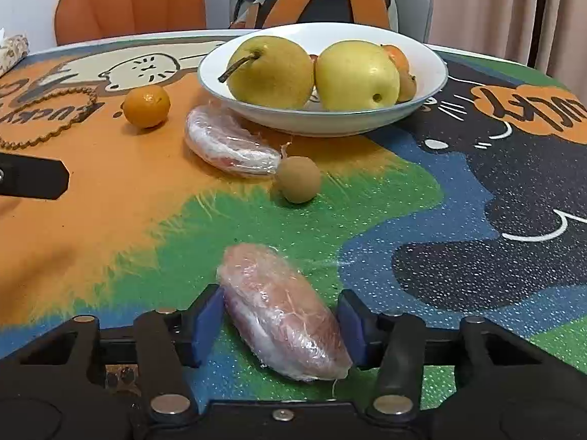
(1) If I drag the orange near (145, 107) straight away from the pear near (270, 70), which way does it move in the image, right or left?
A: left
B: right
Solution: A
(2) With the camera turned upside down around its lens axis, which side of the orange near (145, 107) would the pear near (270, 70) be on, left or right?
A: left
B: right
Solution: A
